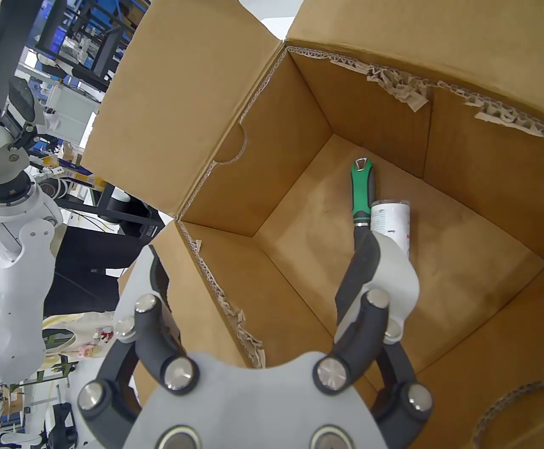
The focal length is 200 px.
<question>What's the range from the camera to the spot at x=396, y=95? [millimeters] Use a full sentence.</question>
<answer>The spot at x=396, y=95 sits 147 mm from the camera.</answer>
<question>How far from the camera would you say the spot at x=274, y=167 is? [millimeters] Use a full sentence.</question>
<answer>In this image, the depth of the spot at x=274, y=167 is roughly 304 mm.</answer>
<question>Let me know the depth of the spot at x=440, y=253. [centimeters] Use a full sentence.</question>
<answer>The distance between the lens and the spot at x=440, y=253 is 22.0 cm.</answer>
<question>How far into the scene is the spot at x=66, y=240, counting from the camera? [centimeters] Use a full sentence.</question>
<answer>The z-distance from the camera to the spot at x=66, y=240 is 71.1 cm.</answer>
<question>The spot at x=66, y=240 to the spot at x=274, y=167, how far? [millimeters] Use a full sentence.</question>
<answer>Measured in 3D, the distance from the spot at x=66, y=240 to the spot at x=274, y=167 is 872 mm.</answer>
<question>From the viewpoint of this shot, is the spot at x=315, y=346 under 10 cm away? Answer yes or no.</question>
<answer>no</answer>
